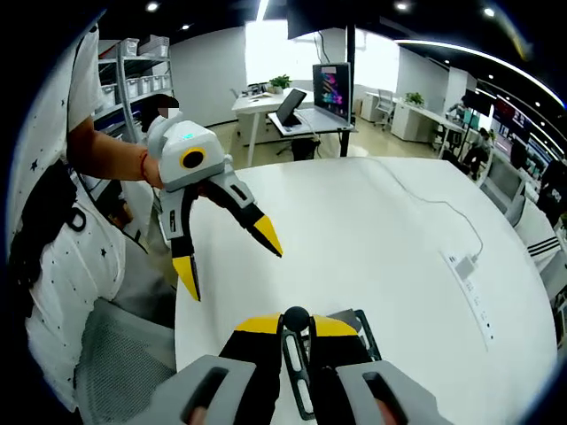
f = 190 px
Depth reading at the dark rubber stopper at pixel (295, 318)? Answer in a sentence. Along the camera's viewing axis, the dark rubber stopper at pixel (295, 318) is 0.12 m out.
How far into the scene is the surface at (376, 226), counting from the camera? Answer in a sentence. The surface at (376, 226) has a depth from the camera of 0.40 m.
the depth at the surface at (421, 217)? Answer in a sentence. The camera's distance to the surface at (421, 217) comes out to 0.42 m.
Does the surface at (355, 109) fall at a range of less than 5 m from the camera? yes
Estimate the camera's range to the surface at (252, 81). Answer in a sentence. The z-distance from the camera to the surface at (252, 81) is 3.05 m.
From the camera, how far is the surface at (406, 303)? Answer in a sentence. The surface at (406, 303) lies at roughly 0.27 m from the camera.
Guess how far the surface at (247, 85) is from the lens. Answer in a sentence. As far as I can tell, the surface at (247, 85) is 3.08 m from the camera.
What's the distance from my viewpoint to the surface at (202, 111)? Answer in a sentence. From the viewpoint of this photo, the surface at (202, 111) is 3.24 m away.
